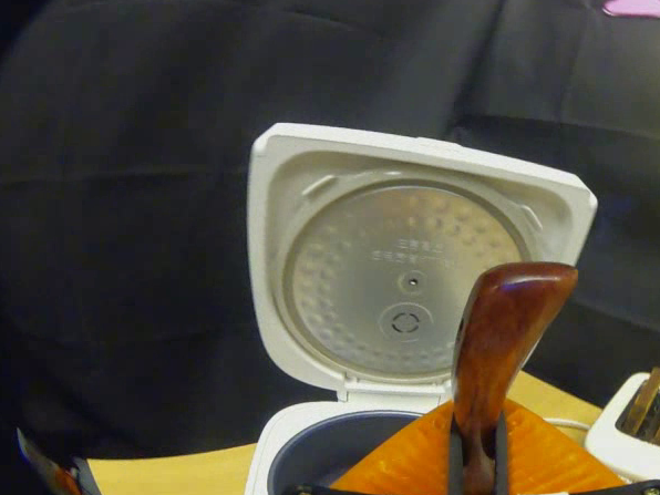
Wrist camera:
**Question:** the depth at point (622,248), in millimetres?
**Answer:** 492 millimetres

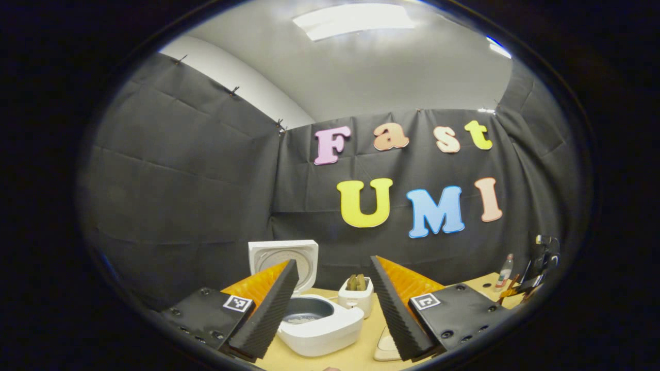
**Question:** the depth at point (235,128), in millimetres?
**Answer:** 1027 millimetres

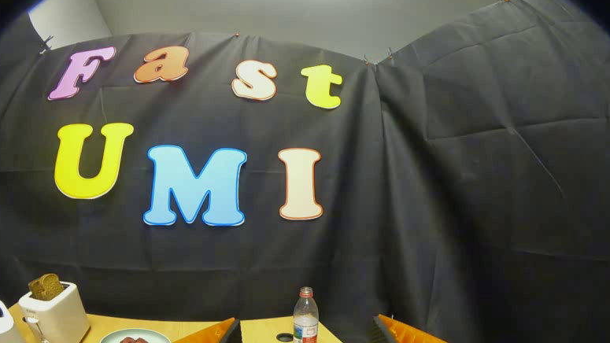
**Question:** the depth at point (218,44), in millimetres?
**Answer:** 992 millimetres

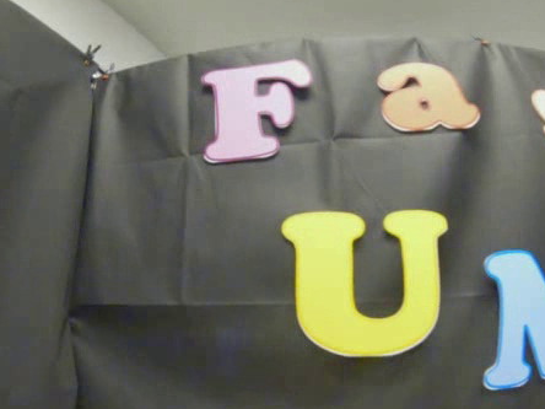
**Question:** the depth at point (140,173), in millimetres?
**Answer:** 1036 millimetres

